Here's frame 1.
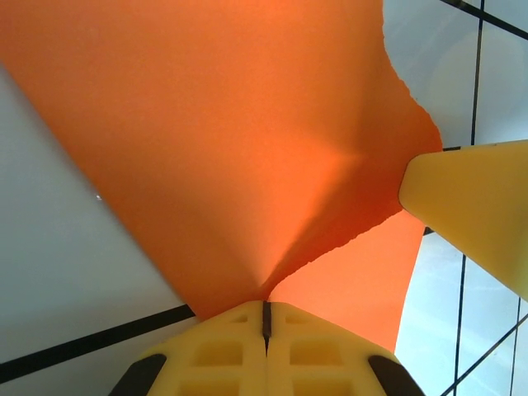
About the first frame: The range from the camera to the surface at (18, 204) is 6.0 centimetres.
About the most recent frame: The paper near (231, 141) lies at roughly 8.4 centimetres from the camera.
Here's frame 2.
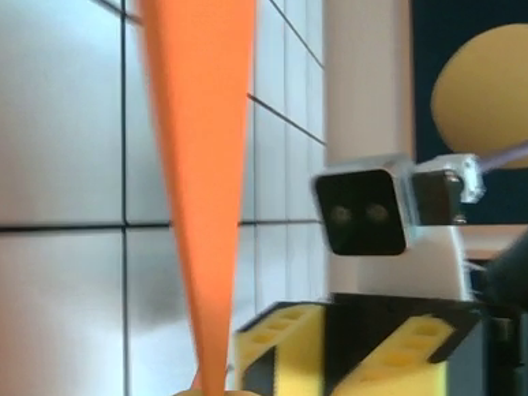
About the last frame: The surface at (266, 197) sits 46.9 centimetres from the camera.
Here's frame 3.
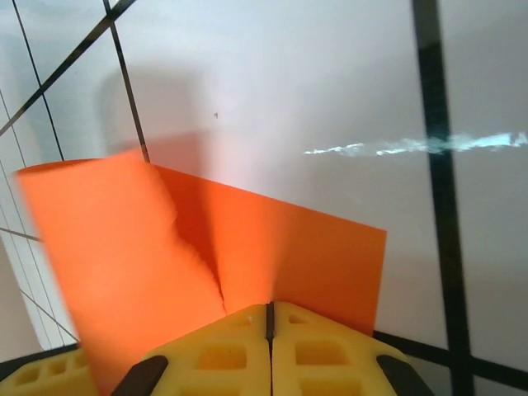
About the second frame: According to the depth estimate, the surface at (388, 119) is 73.7 centimetres from the camera.
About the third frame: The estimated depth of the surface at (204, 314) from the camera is 11.8 centimetres.
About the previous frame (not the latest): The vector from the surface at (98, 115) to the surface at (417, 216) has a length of 14.4 centimetres.
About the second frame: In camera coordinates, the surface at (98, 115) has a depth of 23.0 centimetres.
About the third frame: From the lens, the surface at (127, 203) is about 11.5 centimetres away.
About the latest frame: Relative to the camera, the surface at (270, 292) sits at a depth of 9.5 centimetres.
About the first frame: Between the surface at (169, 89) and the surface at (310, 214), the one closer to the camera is the surface at (169, 89).
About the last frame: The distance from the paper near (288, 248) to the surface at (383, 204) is 3.0 centimetres.
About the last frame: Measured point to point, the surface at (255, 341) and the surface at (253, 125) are 5.0 centimetres apart.
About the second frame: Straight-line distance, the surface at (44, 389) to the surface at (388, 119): 62.4 centimetres.
